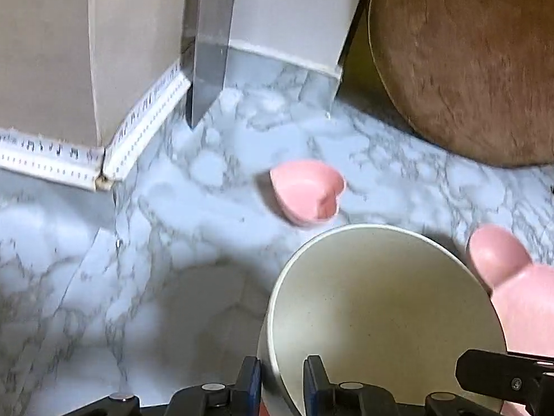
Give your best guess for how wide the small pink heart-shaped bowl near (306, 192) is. 67 mm.
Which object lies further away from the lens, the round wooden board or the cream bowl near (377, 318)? The round wooden board.
